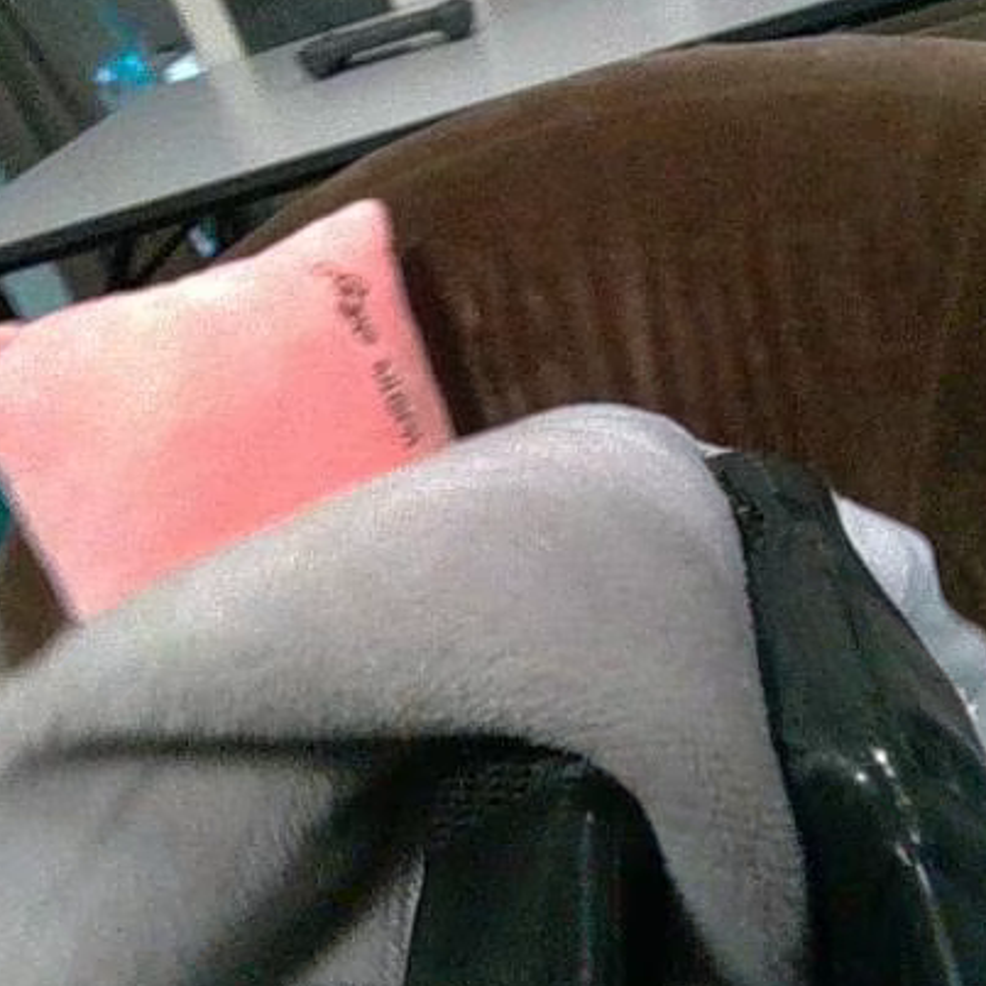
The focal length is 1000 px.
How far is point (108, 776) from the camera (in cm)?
6.4
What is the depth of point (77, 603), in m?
0.561
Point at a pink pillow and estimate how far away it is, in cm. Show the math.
Pixel: (155, 424)
Opposite edges: (2, 484), (420, 345)
Size in pixels = sqrt((420 - 2)**2 + (484 - 345)**2) = 441 px
True size ~ 25.0 cm
Depth = focal length * true size / size in pixels = 1000 * 25.0 / 441 = 56.7 cm
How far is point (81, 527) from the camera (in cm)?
55.2
